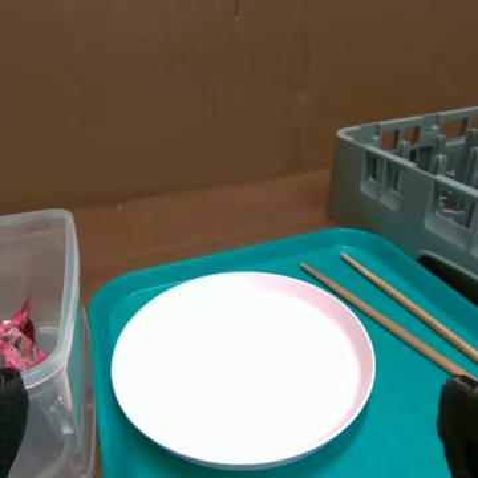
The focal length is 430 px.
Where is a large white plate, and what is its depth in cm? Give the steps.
Location: (243, 357)
Opposite edges: (112, 371), (373, 371)
Apparent span = 373 − 112 = 261 px
Actual span ≈ 17.8 cm
Depth = focal length × actual span / apparent span = 430 × 17.8 / 261 = 29.3 cm
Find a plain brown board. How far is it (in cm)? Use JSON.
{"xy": [25, 105], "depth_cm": 51.5}
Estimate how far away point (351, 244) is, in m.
0.46
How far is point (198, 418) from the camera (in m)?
0.28
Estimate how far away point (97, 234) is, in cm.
52.2
